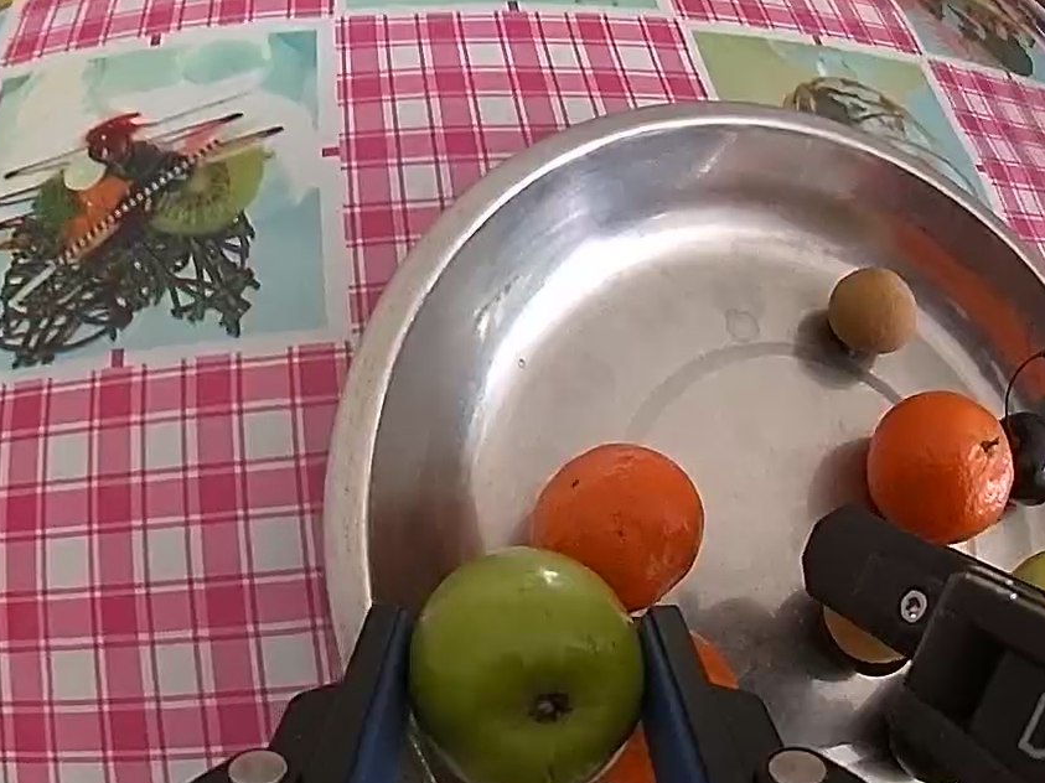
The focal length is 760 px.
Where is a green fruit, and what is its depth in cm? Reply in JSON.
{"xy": [523, 647], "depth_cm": 10.2}
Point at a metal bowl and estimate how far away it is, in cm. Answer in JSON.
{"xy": [641, 273], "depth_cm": 20.3}
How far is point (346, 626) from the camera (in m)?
0.130
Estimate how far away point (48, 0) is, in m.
0.216
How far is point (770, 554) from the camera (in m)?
0.183
